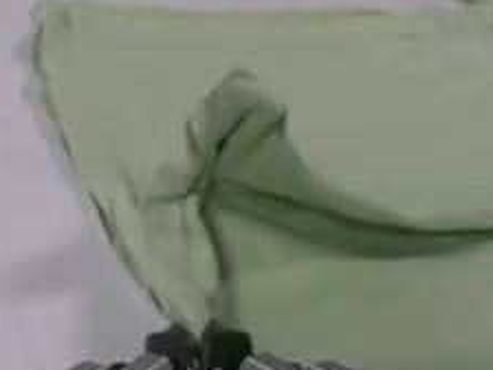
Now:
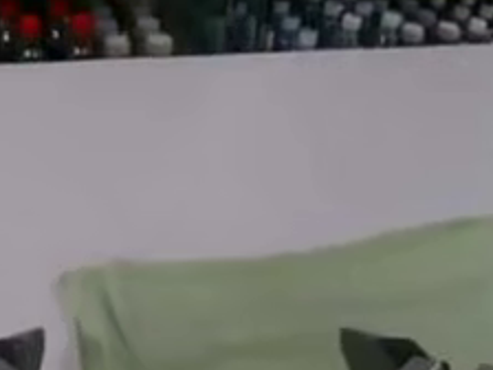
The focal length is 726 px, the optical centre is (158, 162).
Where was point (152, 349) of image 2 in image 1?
[122, 212]
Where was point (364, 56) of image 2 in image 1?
out of view
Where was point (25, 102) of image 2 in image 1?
out of view
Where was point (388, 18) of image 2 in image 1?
out of view
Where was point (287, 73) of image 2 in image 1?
out of view
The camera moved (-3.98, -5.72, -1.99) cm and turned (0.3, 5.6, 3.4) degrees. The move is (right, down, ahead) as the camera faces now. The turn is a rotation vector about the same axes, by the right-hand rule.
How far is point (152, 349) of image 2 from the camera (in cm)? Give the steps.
Same point in image 1: (122, 212)
Lens distortion: small
With the camera's turn undone = (122, 212) rotated by (-0.3, -5.6, -3.4) degrees = (53, 221)
Parallax in y = 221 − 349 = -128 px
Pixels from centre = 221 − 162 = 59 px
Depth = (focal length × move down − pixels from centre × move ahead) / parallax = (726 × (-5.72) − 59 × (-1.99)) / (-128) = (-4152.72 − (-117.41)) / (-128) = -4035.31 / (-128) = 31.5 cm
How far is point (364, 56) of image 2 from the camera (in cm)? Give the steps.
Same point in image 1: out of view, so can't triangulate
Depth by eye ≈ 60.9 cm
